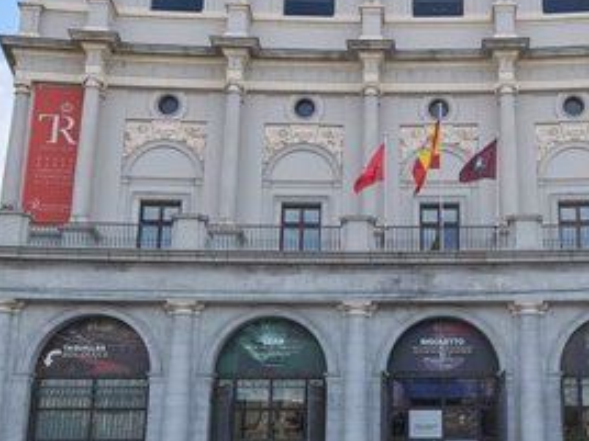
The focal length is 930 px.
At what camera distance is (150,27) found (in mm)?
30991

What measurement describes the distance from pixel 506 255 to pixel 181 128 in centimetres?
1140

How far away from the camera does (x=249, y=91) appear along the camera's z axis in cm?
2959

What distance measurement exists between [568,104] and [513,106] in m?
1.88

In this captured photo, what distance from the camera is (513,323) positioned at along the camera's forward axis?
2391 cm

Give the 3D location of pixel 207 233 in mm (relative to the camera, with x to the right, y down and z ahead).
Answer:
(-2301, 344, 26080)

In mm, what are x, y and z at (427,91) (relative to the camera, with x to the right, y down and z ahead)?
(4225, -4124, 29110)

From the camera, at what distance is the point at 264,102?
29.7 m

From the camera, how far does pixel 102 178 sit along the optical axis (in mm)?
29351

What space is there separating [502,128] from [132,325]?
40.0 feet

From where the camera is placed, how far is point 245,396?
25058 mm

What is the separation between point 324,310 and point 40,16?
1376cm

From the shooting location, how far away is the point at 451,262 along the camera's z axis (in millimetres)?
24230

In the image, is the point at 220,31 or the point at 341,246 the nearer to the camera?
the point at 341,246

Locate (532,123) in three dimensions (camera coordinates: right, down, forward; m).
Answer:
(7.46, -3.03, 28.30)

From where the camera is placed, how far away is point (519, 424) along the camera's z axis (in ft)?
76.3

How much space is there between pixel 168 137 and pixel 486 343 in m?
12.0

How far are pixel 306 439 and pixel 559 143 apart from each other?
11.8m

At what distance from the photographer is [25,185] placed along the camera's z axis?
2902cm

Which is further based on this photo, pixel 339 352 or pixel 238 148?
pixel 238 148
